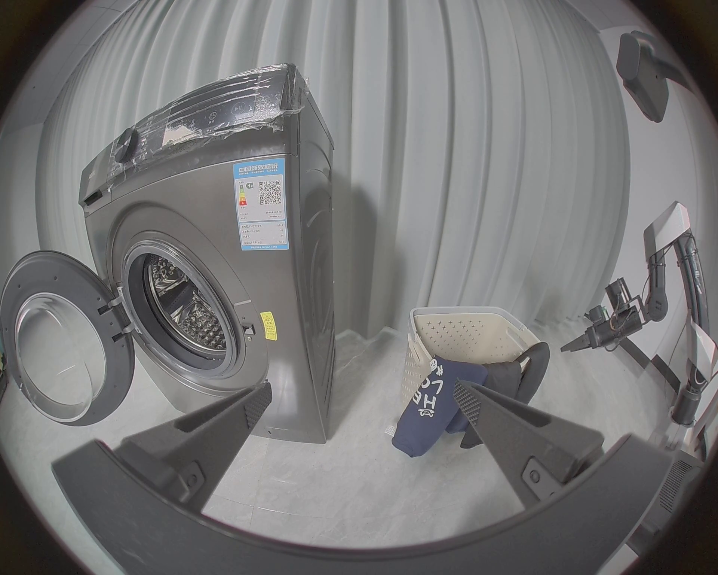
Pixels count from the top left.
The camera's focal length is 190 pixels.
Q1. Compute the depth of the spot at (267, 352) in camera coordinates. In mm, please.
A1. Its depth is about 320 mm.

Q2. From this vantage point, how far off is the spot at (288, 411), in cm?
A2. Roughly 40.4 cm from the viewpoint.

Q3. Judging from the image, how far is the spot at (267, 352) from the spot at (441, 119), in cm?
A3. Estimated: 92.9 cm.

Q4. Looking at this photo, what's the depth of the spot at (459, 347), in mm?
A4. Depth: 687 mm.

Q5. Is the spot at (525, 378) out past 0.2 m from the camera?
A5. yes

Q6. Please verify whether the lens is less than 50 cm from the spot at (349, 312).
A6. no

